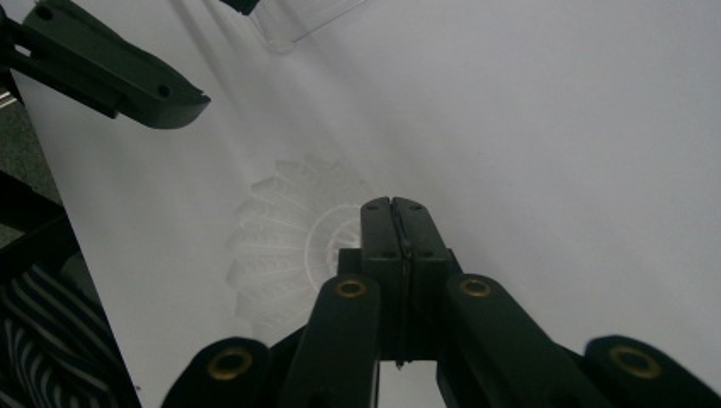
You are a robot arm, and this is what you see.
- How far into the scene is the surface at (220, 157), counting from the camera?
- 22.6 cm
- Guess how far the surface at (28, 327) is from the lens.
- 28.9 cm
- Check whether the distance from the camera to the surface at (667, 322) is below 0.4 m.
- yes
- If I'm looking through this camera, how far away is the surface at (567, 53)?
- 23.1 cm
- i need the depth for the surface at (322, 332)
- 6.2 cm
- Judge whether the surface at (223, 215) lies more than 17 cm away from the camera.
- yes
